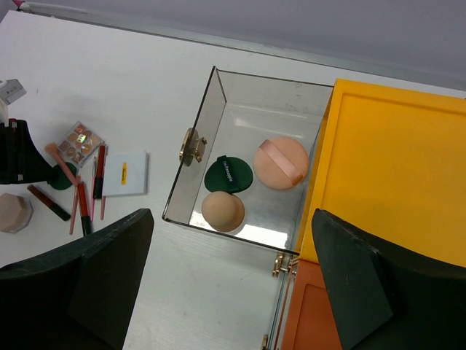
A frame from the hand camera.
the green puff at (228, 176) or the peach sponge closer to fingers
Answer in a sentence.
It's the peach sponge that's closer.
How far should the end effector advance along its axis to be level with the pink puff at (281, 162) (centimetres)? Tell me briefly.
12.1 cm.
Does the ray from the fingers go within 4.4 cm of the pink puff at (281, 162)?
No
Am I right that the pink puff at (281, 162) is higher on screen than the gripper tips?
Yes.
